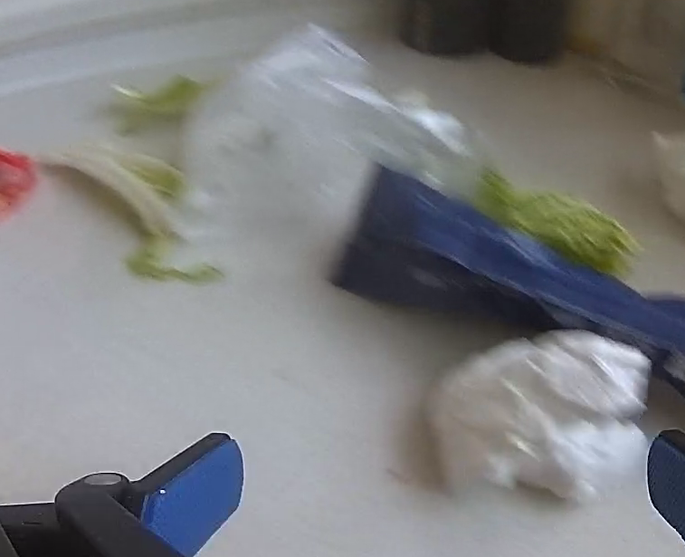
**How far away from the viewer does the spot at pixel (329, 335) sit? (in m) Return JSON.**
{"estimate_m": 0.248}

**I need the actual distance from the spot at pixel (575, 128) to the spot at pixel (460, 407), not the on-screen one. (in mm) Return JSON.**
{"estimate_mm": 224}

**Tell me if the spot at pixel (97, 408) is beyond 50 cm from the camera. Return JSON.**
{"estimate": false}

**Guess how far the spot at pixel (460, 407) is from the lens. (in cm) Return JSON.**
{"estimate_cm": 20.0}

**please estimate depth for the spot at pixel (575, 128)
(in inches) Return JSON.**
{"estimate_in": 14.2}

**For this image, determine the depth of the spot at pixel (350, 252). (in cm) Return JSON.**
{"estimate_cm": 26.2}

